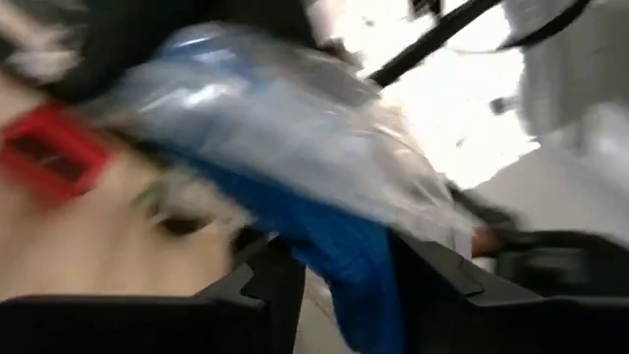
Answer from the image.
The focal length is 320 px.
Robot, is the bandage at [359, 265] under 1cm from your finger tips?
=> No.
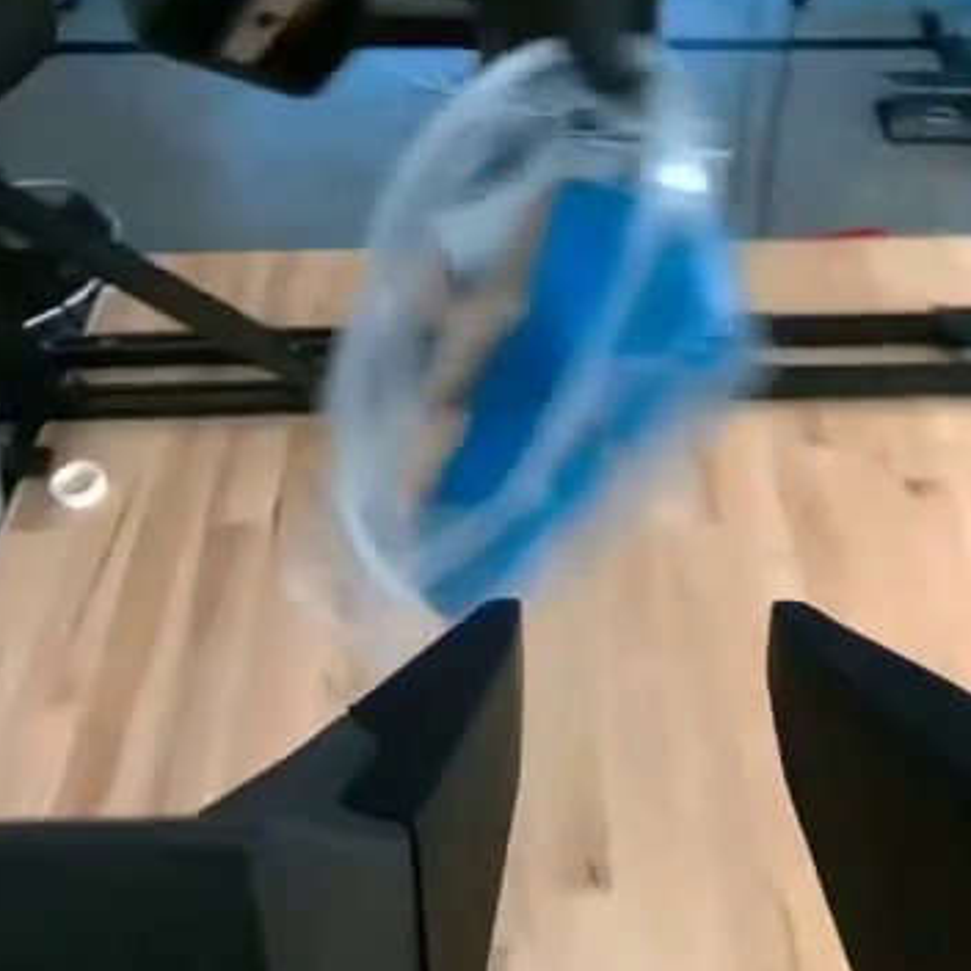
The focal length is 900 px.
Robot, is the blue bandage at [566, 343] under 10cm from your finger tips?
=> Yes.
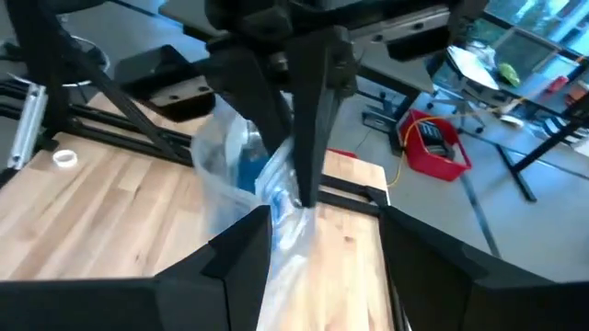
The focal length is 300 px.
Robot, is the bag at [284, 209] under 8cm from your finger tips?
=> Yes.
